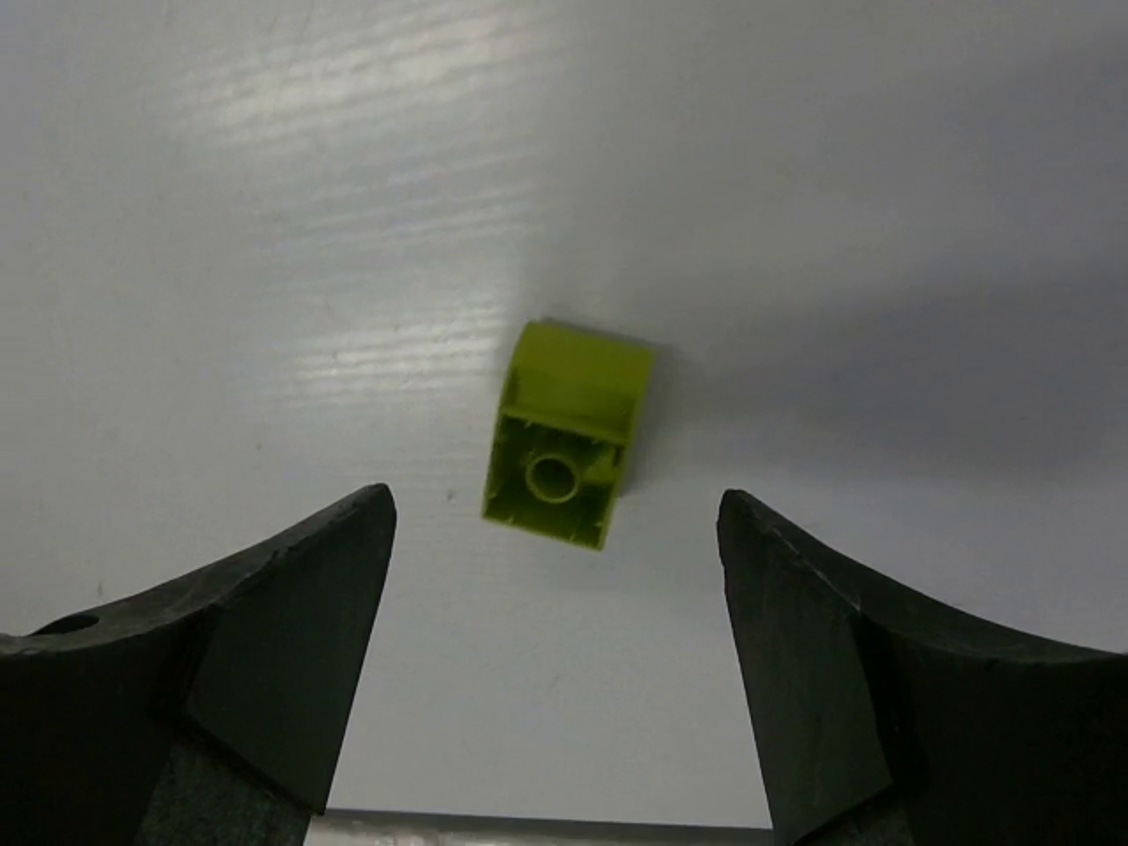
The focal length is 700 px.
Q1. Let me know the depth of the white worktop.
A1. Approx. 17.4 centimetres

Q2. Is the breadth of the lime brick smaller than 6 centimetres?
A2. Yes

Q3. Determine the length of the lime brick.
A3. Approx. 5.1 centimetres

